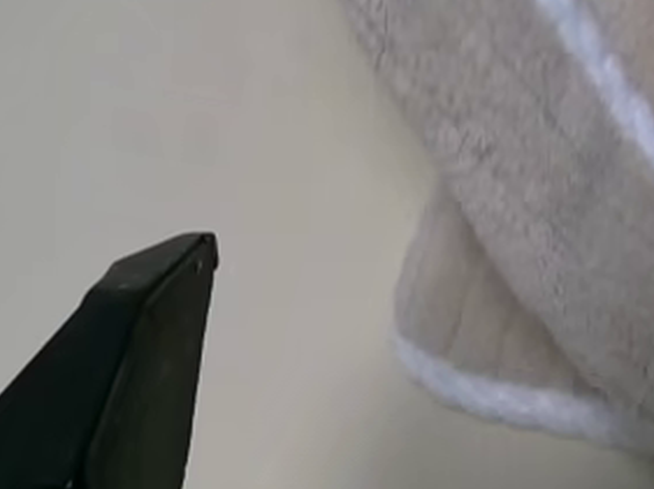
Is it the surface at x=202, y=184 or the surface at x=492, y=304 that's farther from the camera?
The surface at x=202, y=184
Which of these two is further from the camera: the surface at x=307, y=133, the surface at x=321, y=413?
The surface at x=307, y=133
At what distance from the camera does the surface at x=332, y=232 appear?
26.7 cm
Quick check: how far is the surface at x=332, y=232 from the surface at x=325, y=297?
2.0 cm
